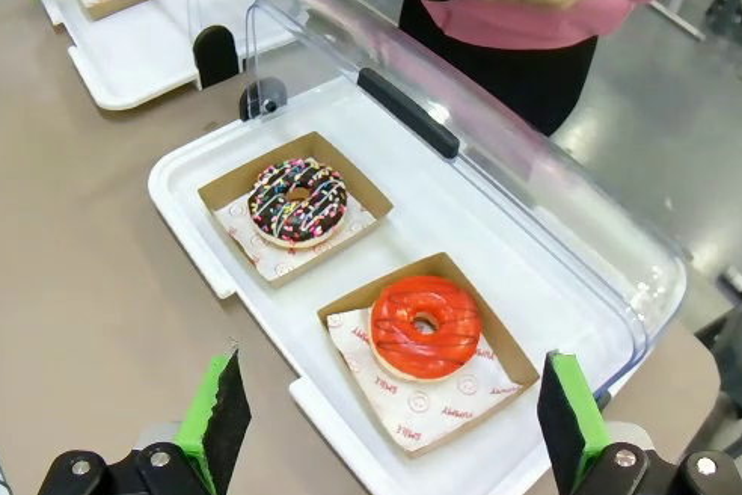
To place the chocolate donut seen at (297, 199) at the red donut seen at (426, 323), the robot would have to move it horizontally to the right in the image.
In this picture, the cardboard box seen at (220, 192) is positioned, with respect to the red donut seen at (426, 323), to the left.
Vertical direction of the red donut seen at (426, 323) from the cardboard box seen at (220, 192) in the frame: down
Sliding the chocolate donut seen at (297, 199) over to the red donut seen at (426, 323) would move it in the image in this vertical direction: down.
